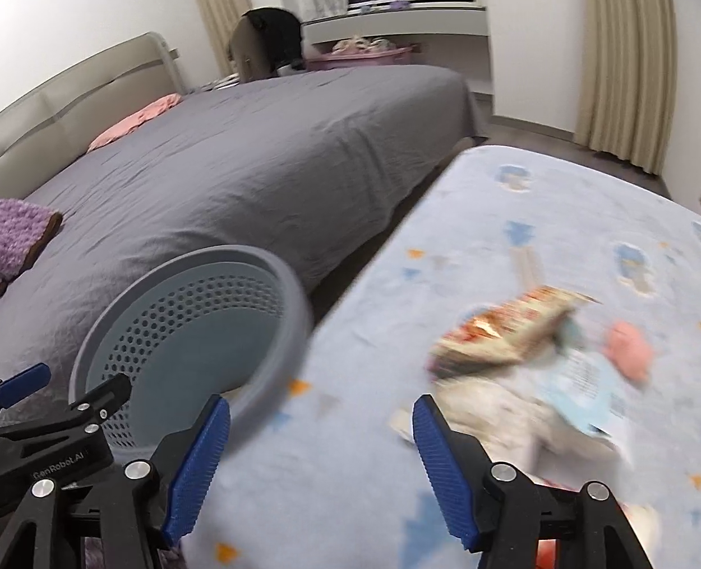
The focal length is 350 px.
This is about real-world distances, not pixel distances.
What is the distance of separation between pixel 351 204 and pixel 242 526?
0.635 meters

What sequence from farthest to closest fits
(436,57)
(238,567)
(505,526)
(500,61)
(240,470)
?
(436,57), (500,61), (240,470), (238,567), (505,526)

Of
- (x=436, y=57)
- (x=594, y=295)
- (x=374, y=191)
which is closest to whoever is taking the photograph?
(x=594, y=295)

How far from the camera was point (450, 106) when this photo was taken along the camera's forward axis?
3.237ft

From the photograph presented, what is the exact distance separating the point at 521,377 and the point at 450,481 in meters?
0.144

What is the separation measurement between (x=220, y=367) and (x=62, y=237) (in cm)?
48.4

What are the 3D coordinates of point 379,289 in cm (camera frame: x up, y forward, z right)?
(-0.5, 31.2, 2.7)

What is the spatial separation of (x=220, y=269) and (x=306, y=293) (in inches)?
12.10

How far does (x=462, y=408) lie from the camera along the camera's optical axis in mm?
186

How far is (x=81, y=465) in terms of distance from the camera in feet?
0.327

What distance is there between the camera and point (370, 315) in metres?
0.291

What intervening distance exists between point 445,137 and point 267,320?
0.889 m

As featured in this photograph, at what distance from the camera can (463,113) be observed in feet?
3.511

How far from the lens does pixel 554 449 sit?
17.4 centimetres

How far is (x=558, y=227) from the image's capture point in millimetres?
349

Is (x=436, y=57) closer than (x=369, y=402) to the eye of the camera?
No

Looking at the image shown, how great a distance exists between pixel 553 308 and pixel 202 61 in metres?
3.142

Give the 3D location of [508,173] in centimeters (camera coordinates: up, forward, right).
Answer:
(16.5, 44.8, 23.0)

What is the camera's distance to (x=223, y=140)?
27.58 inches

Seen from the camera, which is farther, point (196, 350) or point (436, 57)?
point (436, 57)

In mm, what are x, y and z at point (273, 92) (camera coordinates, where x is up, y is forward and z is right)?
(715, 1103, -263)

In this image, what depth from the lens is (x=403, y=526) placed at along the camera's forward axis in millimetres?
166
